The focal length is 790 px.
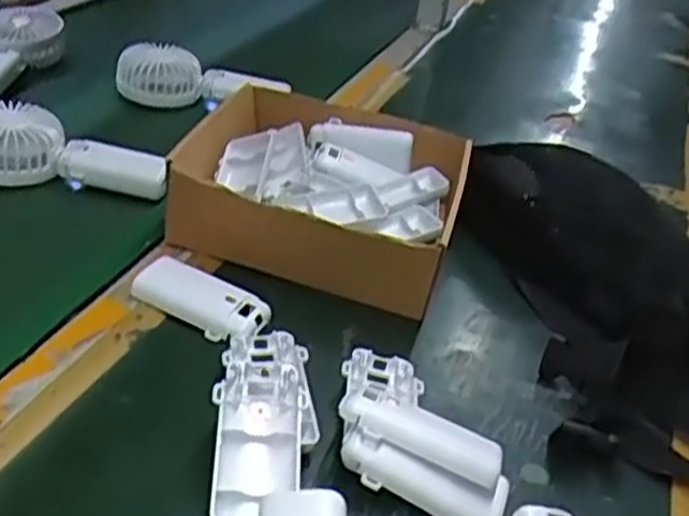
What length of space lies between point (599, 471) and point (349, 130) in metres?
0.372

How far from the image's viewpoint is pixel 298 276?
1.947 feet

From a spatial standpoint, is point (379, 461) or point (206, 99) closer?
point (379, 461)

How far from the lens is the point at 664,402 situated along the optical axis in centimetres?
52.0

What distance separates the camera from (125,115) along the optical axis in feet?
2.985

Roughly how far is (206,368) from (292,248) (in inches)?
4.79

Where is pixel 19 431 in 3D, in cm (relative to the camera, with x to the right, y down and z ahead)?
(-17.9, 9.6, 43.2)

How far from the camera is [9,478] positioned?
0.407m

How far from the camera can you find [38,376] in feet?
1.542

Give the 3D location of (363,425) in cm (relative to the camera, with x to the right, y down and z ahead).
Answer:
(1.0, 9.2, 43.4)

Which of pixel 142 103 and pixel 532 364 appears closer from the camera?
pixel 532 364

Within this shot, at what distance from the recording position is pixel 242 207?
0.566 meters

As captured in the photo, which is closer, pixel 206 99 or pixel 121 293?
pixel 121 293

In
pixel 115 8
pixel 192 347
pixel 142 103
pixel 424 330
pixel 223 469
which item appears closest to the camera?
pixel 223 469

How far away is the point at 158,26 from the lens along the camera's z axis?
3.923 ft

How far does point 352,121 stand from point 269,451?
1.266 ft

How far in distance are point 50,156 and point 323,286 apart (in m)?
0.277

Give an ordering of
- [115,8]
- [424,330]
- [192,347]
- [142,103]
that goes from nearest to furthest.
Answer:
[192,347] → [424,330] → [142,103] → [115,8]

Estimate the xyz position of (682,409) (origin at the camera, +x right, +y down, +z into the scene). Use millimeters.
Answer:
(221, 99, 520)

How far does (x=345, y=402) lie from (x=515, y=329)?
8.22 inches

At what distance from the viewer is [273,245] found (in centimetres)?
58.0

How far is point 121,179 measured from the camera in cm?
67.4

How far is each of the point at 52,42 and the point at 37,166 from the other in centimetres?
31.2
